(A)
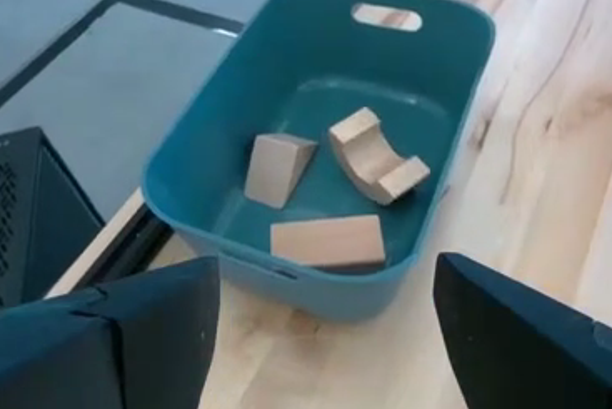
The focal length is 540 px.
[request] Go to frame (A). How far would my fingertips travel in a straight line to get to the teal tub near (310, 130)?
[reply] 0.280 m
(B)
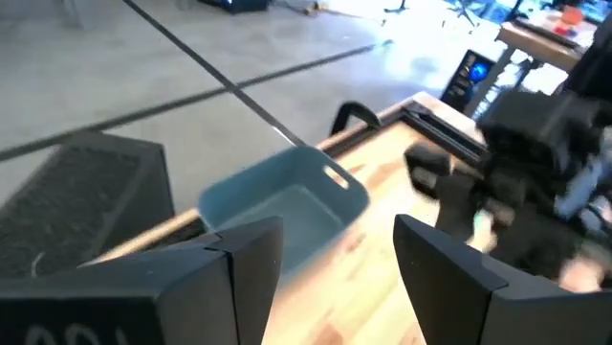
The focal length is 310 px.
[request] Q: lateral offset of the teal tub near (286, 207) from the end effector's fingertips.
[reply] 0.046 m left
